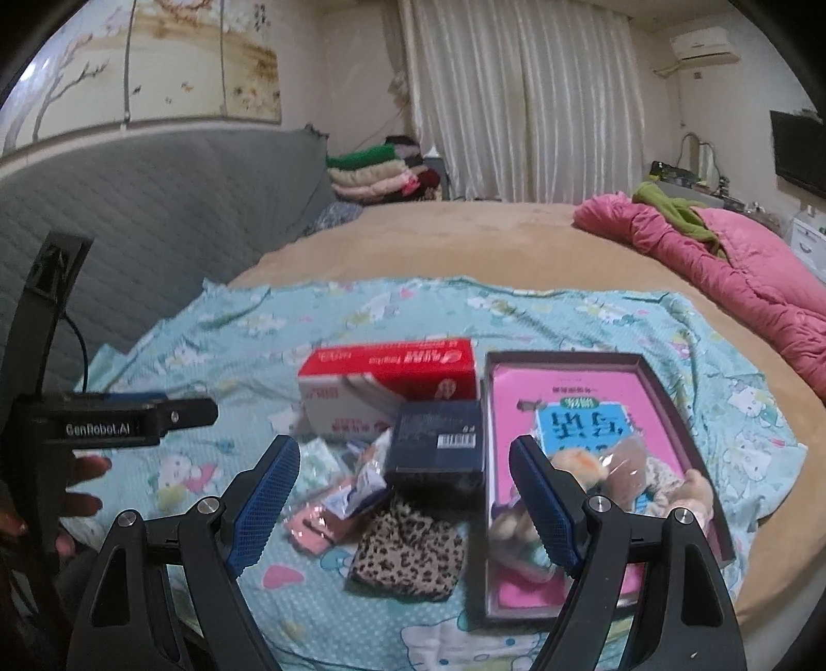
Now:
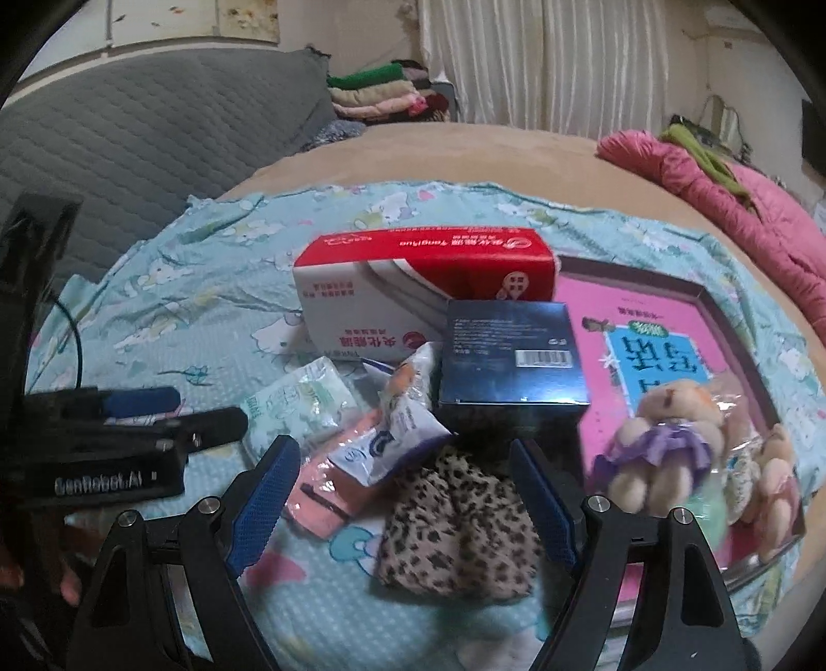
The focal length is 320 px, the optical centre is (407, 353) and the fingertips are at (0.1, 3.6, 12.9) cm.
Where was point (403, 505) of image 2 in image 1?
[367, 533]
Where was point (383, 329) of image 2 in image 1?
[360, 419]
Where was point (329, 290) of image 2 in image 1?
[322, 392]
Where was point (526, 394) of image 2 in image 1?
[441, 465]
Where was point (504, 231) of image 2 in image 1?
[445, 345]
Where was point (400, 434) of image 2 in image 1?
[361, 487]
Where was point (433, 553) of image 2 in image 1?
[382, 560]
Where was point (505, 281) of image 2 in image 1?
[439, 386]
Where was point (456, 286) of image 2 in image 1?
[406, 391]
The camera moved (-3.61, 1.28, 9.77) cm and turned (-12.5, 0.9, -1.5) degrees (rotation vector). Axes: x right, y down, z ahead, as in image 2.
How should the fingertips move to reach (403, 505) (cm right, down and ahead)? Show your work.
In image 1: (367, 533)
Lens distortion: too large to triangulate
Depth: about 14.9 cm
Right of the camera: about -0.2 cm
Down from the camera: about 7.7 cm
Offset = (right, down, depth) - fingertips = (-0.2, 7.7, 14.9) - (0.1, 3.6, 12.9) = (-0.3, 4.1, 2.0) cm
Would closing now pinch that exact spot? no
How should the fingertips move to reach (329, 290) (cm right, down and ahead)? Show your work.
In image 1: (322, 392)
Lens distortion: too large to triangulate
Depth: about 20.6 cm
Right of the camera: about -5.2 cm
Down from the camera: about -4.2 cm
Offset = (right, down, depth) - fingertips = (-5.2, -4.2, 20.6) - (0.1, 3.6, 12.9) = (-5.3, -7.8, 7.7) cm
Would closing now pinch that exact spot? no
